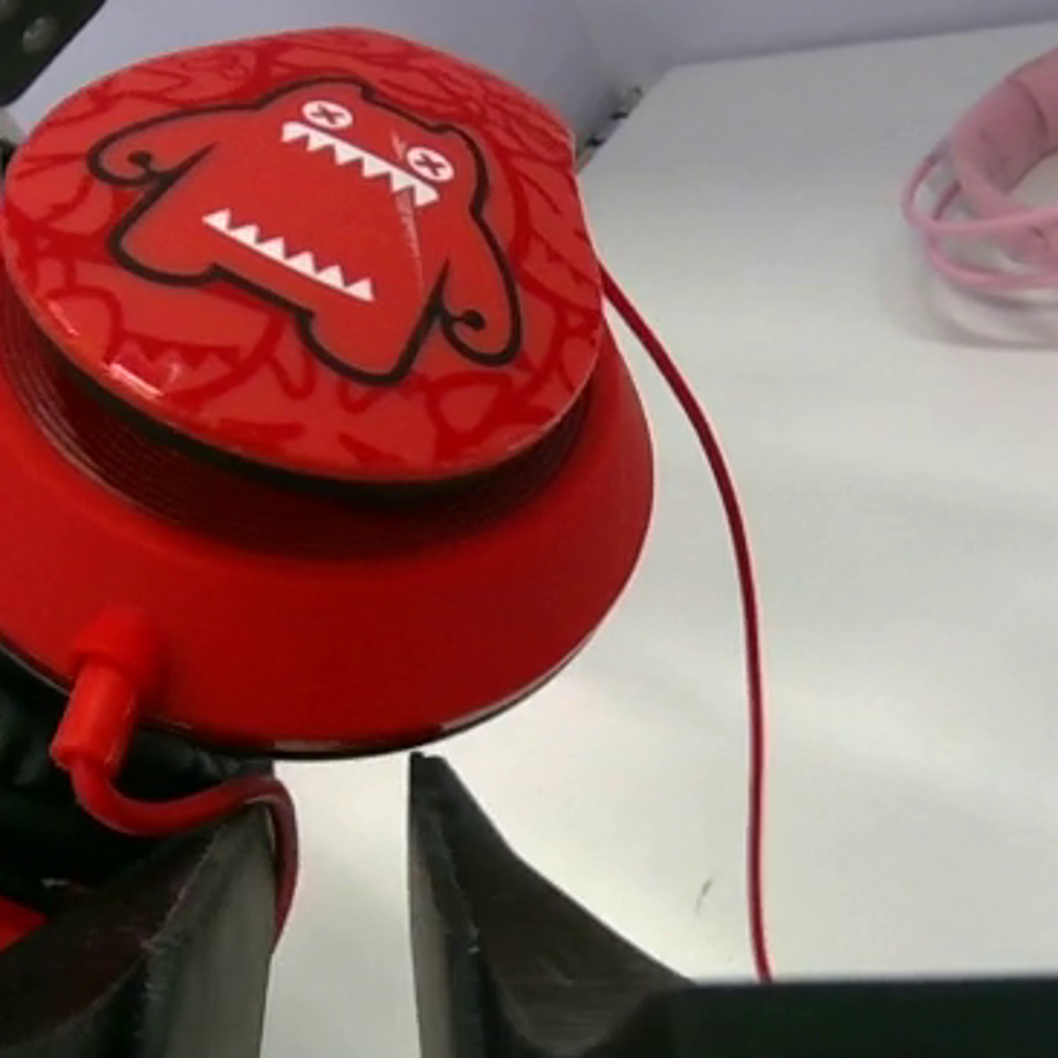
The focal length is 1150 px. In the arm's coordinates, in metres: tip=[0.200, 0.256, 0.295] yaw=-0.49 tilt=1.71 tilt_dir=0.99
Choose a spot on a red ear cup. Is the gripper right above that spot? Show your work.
Red ear cup: at (264, 383)
Where the gripper would land: below the picture
Offset right in the picture ≈ 0.028 m
Offset up in the picture ≈ -0.004 m
Picture right, in the arm's axes = (cos(yaw), sin(yaw)) = (cos(-0.49), sin(-0.49)) = (0.882, -0.471)
Picture up, in the arm's axes = (-sin(yaw), cos(yaw)) = (0.471, 0.882)
Move = offset right × picture right + offset up × picture up = 0.028 × (0.882, -0.471) + (-0.004) × (0.471, 0.882) = (0.023, -0.017) m
Goal = tip + move = (0.200, 0.256) + (0.023, -0.017) = (0.223, 0.239) m
Distance to move = √(0.023² + (-0.017)²) = 0.029 m
Lined up (within 0.02 m)? 0.029 ≥ 0.02, so no
